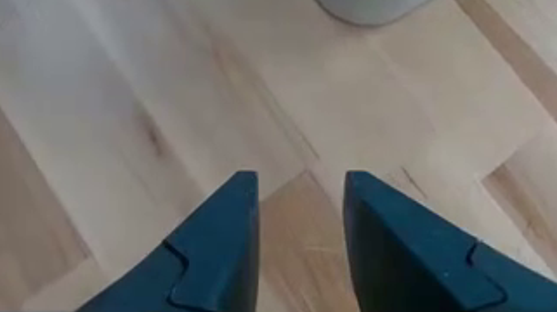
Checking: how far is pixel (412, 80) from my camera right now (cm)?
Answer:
23.0 cm.
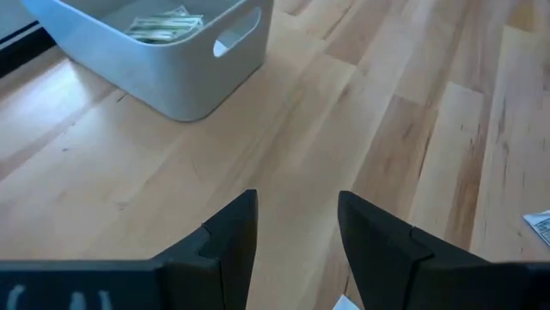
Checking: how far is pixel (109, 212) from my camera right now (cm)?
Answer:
19.1 cm.
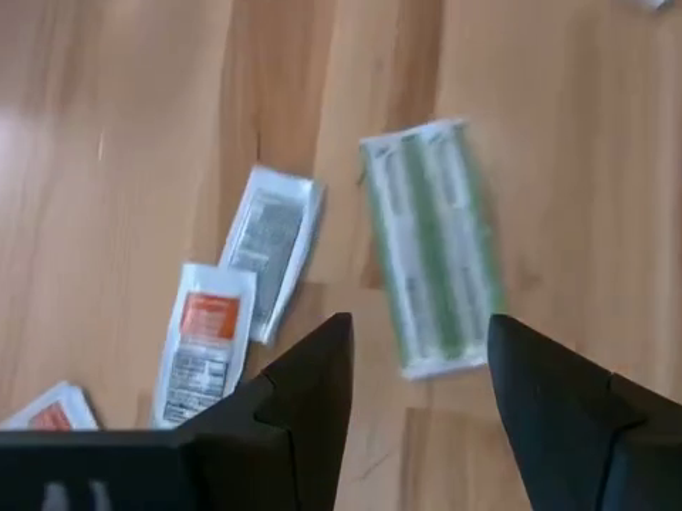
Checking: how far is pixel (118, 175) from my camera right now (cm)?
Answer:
19.6 cm.
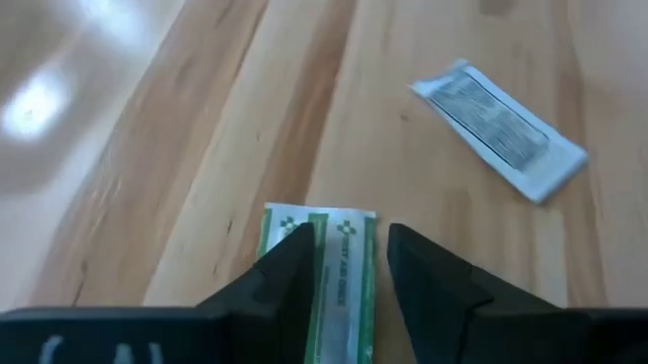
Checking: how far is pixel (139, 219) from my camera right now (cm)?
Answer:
11.3 cm.
